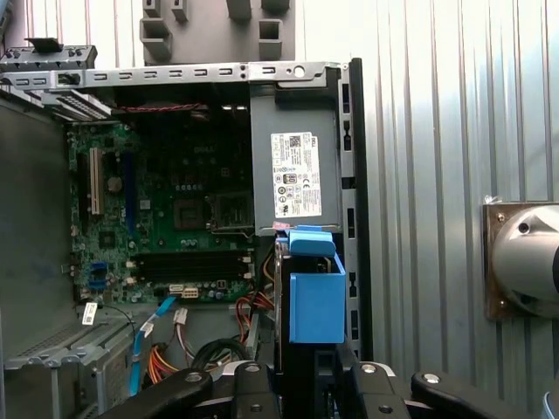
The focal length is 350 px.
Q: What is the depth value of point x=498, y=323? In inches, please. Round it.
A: 19 inches.
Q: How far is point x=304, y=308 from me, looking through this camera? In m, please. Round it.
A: 0.12 metres.
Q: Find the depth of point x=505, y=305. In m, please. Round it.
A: 0.47 metres.
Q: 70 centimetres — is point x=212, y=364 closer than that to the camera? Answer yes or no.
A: Yes.
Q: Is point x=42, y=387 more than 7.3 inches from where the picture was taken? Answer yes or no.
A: Yes.
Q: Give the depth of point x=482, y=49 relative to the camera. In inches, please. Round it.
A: 19 inches.
